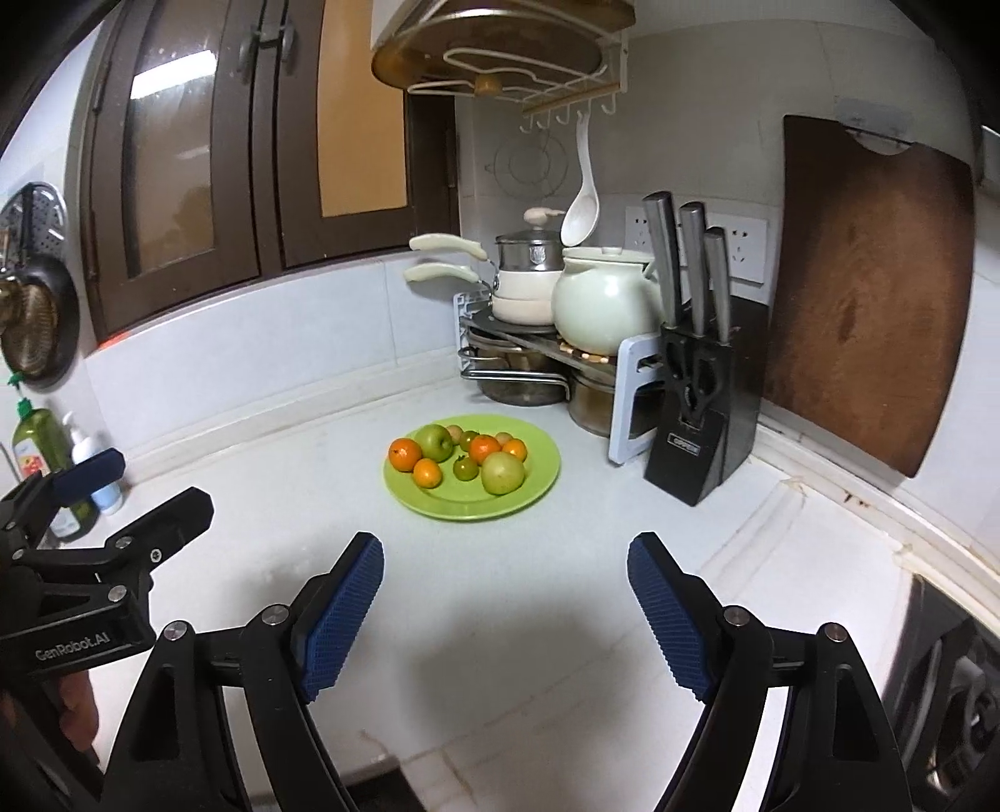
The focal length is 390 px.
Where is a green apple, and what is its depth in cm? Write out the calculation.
Pixel: (432, 438)
Edge pixels: (425, 426), (446, 459)
Apparent size = √((446 − 425)² + (459 − 426)²) = 39 px
Physical size ≈ 5.1 cm
Distance = focal length × physical size / apparent size = 390 × 5.1 / 39 = 51.0 cm
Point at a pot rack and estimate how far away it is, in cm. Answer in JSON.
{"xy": [543, 100], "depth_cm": 47.3}
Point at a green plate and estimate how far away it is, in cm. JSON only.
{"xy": [456, 500], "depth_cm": 43.5}
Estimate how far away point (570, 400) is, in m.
0.581
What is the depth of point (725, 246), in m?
0.241
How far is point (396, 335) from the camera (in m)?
0.678
